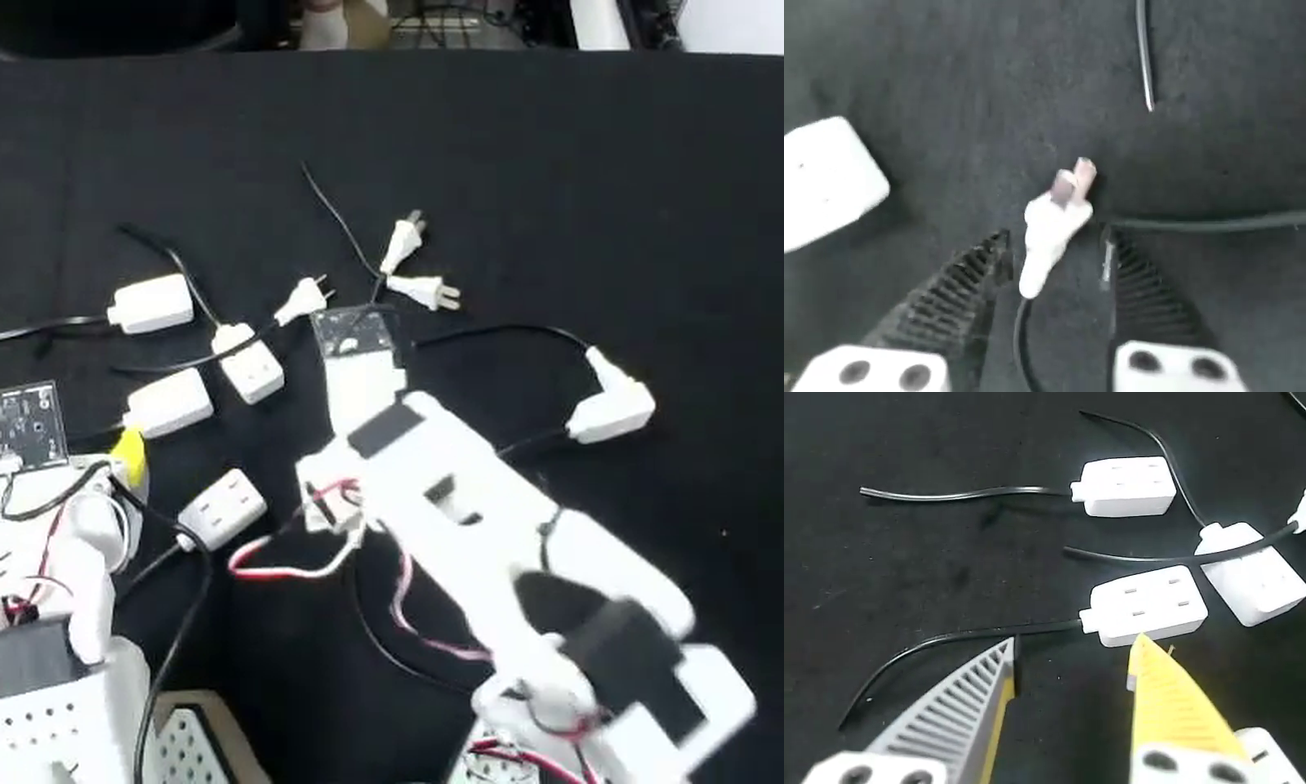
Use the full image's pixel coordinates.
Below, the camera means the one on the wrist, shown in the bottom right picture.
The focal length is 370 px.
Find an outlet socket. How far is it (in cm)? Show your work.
Pixel: (1143, 606)
Opposite edges: (1082, 621), (1201, 595)
Size in the image = √((1201 - 1082)² + (621 - 595)²) = 122 px
Real size ≈ 5.7 cm
Distance from the camera = focal length × real size / size in the image = 370 × 5.7 / 122 = 17.3 cm
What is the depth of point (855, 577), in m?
0.21
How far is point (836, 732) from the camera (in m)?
0.17
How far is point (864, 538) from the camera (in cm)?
22.0
